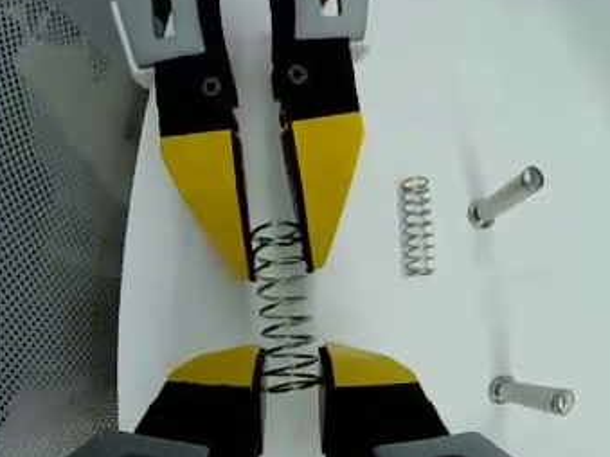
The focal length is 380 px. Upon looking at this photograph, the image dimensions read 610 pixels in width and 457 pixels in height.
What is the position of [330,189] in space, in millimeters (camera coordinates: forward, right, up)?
(111, 7, 11)

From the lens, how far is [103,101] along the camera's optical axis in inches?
8.24

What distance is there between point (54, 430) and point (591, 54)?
48.5cm

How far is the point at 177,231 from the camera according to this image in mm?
196

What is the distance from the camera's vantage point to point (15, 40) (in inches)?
5.51

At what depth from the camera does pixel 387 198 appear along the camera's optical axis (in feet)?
0.669

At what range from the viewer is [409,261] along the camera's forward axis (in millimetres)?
191

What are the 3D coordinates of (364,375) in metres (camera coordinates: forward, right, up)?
(0.094, 0.016, -0.038)

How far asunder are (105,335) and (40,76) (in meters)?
0.158

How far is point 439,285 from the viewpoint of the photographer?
0.630ft

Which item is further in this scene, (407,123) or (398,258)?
(407,123)

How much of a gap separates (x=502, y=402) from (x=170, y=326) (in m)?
0.177

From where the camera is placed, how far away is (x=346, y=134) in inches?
4.22

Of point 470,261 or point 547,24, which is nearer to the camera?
point 470,261

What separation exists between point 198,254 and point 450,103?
17.7 cm

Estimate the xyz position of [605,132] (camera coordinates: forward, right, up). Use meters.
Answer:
(0.224, 0.238, 0.065)

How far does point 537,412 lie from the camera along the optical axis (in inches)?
6.77

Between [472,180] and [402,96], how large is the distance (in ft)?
0.222

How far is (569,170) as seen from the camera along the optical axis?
0.214m

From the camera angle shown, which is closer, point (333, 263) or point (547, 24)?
point (333, 263)

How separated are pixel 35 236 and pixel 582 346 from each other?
320 mm
